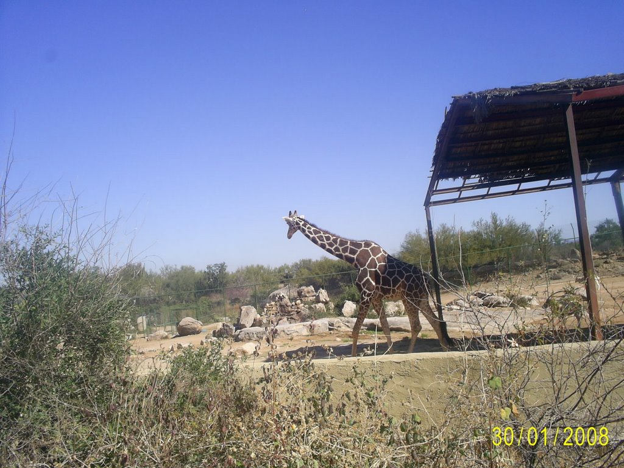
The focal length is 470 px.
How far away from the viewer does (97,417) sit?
13.9 feet

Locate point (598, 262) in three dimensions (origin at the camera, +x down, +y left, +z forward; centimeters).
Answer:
(117, -1160, 1888)

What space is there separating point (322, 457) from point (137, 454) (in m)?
1.48

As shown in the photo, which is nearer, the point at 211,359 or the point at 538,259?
the point at 211,359

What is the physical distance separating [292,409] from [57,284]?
292cm

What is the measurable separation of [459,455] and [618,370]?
2533 millimetres

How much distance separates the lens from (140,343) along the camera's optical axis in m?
16.2

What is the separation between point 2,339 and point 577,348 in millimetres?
5840

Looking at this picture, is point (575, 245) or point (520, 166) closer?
point (520, 166)

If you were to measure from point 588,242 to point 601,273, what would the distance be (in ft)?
42.0

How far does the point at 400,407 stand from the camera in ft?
18.0

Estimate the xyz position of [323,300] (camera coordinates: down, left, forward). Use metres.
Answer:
(2.88, -0.51, 20.16)

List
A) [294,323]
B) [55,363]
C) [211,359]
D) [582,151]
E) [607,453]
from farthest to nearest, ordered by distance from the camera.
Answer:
[294,323]
[582,151]
[211,359]
[55,363]
[607,453]

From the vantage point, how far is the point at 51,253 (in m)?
5.12

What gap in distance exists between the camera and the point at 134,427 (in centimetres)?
390

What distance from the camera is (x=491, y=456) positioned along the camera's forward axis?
10.3ft

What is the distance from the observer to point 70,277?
5098 millimetres

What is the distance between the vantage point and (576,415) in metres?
3.83

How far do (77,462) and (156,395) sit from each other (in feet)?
2.70

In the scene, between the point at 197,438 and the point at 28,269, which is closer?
the point at 197,438

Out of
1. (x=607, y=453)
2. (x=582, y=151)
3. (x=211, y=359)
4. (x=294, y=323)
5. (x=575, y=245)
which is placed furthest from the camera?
(x=575, y=245)

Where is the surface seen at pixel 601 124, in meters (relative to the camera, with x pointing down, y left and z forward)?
(-2.13, -5.60, 9.04)

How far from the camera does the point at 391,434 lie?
3484mm
